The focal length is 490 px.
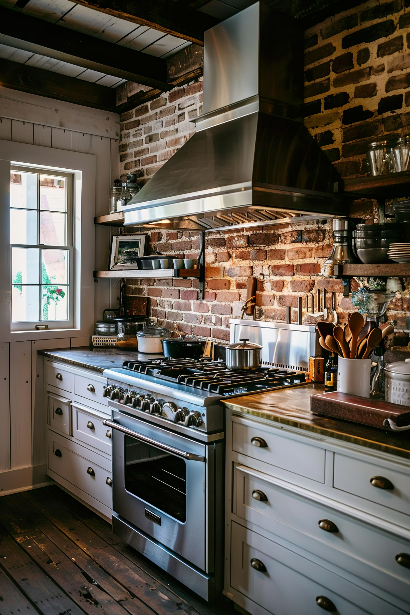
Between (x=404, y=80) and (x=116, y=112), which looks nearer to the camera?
(x=404, y=80)

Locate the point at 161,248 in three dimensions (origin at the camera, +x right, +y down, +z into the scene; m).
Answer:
(-0.34, -0.46, 3.86)

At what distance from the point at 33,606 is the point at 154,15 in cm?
296

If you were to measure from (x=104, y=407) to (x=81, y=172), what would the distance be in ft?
6.65

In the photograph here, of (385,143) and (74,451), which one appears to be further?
(74,451)

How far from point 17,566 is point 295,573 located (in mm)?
1548

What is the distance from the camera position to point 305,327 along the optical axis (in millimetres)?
2629

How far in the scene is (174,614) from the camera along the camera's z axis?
219 centimetres

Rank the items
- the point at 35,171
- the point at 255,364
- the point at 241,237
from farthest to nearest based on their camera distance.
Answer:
the point at 35,171, the point at 241,237, the point at 255,364

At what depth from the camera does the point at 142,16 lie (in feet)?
8.43

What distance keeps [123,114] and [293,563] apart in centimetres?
363

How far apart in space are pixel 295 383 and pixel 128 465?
101 cm

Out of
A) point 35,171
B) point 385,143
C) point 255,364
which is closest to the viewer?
point 385,143

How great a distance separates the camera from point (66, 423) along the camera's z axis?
3387mm

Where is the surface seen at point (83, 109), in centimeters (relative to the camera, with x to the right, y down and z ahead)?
(-99, -160, 401)

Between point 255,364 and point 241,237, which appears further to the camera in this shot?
point 241,237

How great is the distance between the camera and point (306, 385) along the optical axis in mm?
2432

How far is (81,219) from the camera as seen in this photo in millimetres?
4023

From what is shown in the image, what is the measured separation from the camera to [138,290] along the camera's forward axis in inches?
163

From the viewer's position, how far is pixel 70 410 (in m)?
3.33

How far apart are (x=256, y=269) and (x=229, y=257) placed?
268 millimetres

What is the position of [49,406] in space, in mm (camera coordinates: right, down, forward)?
(-1146, 730, 3648)

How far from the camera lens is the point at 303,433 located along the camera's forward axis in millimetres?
1795
